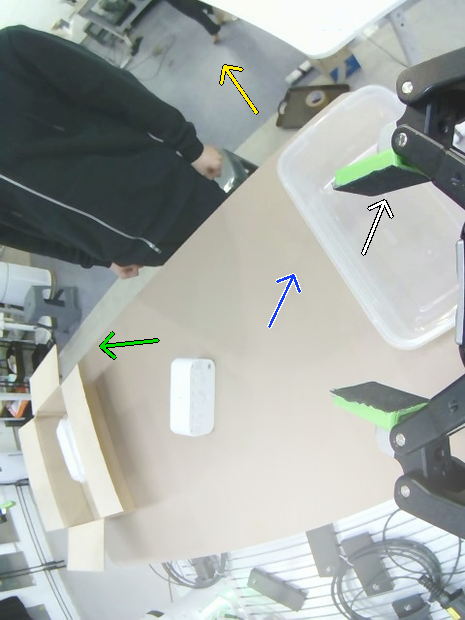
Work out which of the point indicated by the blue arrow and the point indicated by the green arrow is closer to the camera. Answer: point indicated by the blue arrow
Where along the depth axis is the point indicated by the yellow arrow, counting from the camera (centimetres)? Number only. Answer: 212.7
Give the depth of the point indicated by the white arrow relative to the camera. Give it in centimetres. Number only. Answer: 48.2
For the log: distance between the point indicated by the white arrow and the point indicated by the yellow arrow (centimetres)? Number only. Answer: 231.3
